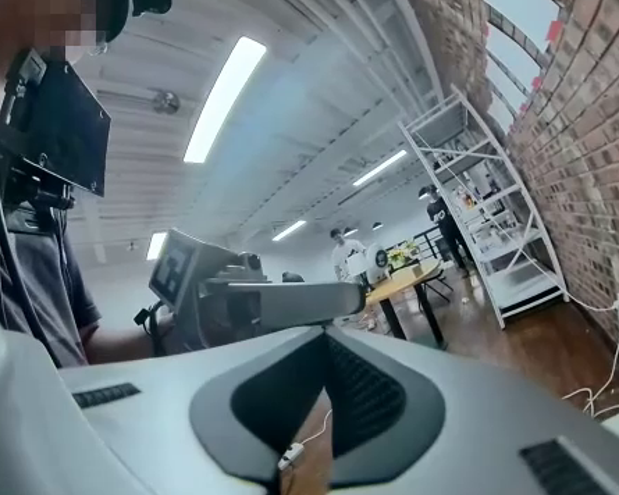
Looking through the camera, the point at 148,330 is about 0.2 m away.
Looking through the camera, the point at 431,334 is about 1.8 m away.
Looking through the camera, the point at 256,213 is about 4.6 m away.
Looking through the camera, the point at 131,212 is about 2.7 m away.
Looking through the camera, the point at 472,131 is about 1.6 m away.
